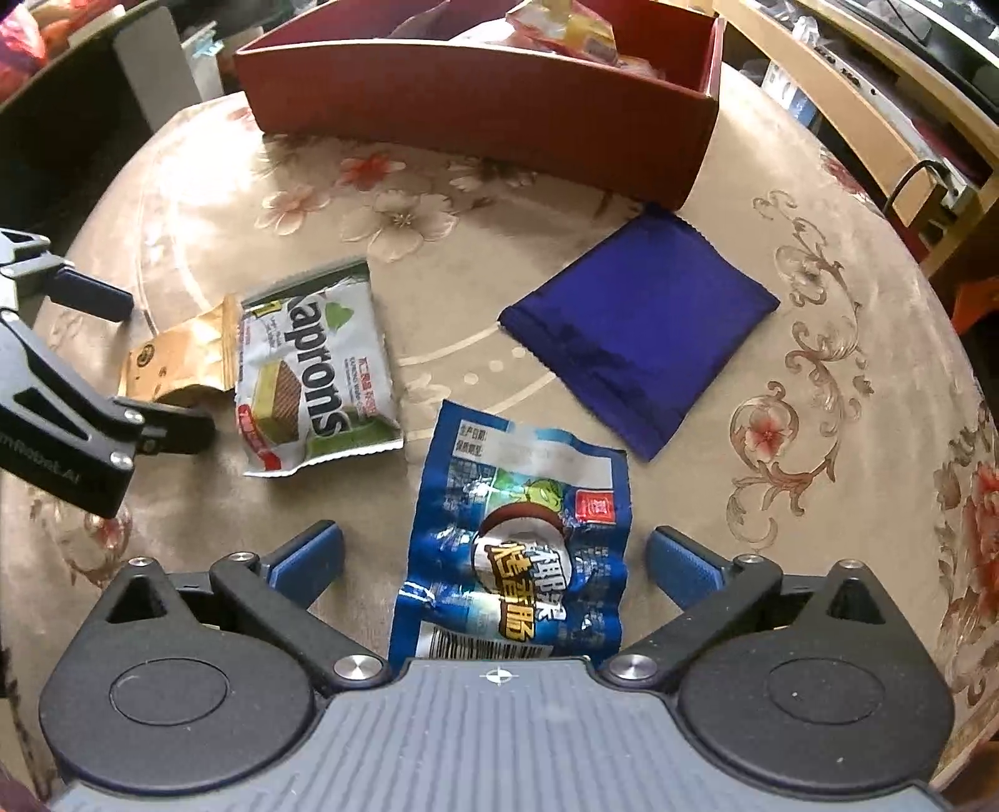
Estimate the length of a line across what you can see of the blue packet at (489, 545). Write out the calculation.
Real size: about 6.7 cm
Edge pixels: (411, 533), (625, 567)
Size in pixels = sqrt((625 - 411)^2 + (567 - 533)^2) = 217 px
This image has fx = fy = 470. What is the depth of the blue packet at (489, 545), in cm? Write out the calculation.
Depth = focal length * real size / size in pixels = 470 * 6.7 / 217 = 14.5 cm
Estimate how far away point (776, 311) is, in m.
0.183
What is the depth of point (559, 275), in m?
0.183
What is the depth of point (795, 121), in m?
0.263
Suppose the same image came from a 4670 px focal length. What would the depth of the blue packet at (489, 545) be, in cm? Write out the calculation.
Depth = focal length * real size / size in pixels = 4670 * 6.7 / 217 = 144.2 cm
